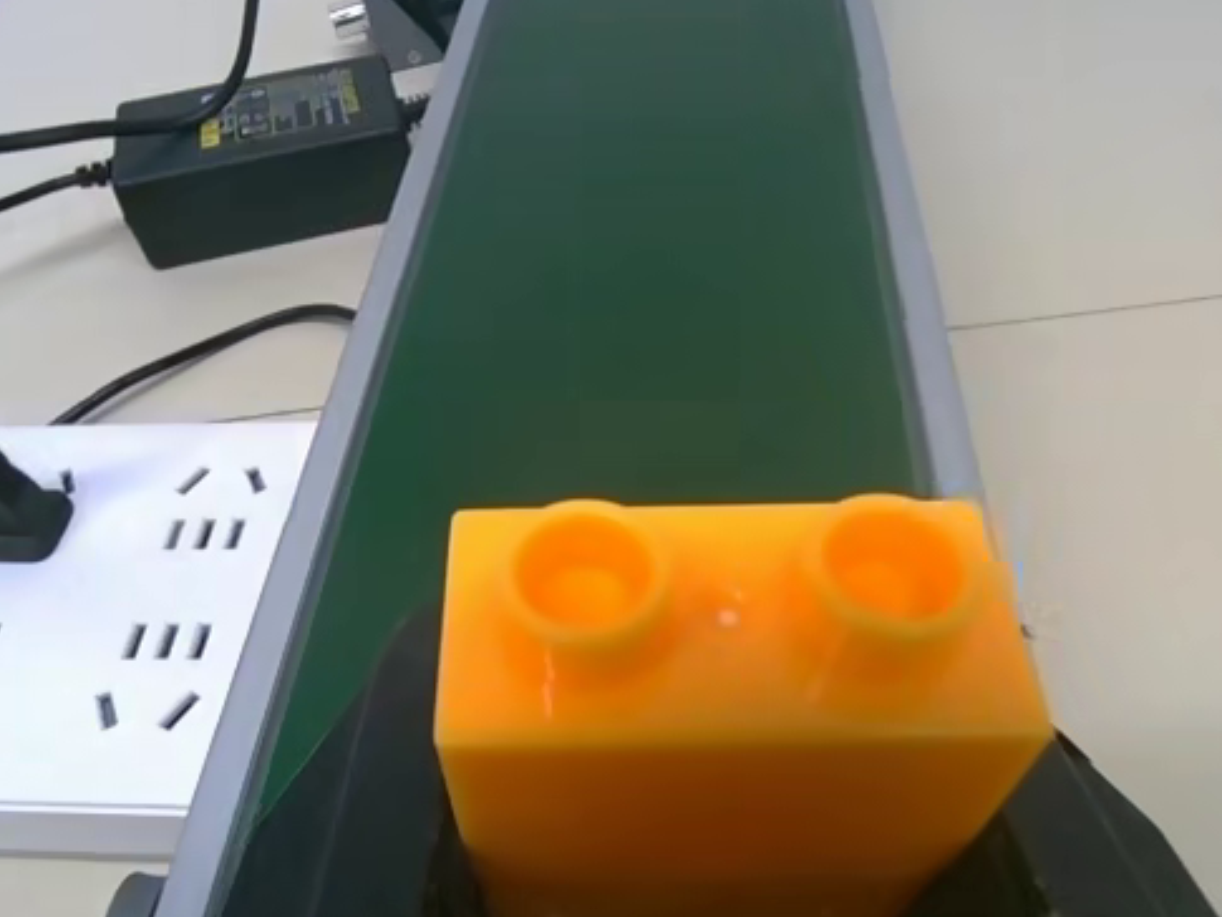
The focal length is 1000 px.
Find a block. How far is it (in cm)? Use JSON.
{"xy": [734, 721], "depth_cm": 5.9}
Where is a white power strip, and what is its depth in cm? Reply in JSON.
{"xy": [1, 633], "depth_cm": 19.7}
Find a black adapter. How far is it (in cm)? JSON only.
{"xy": [265, 129], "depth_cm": 30.3}
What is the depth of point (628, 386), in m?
0.152
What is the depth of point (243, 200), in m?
0.305
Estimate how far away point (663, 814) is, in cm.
6.5
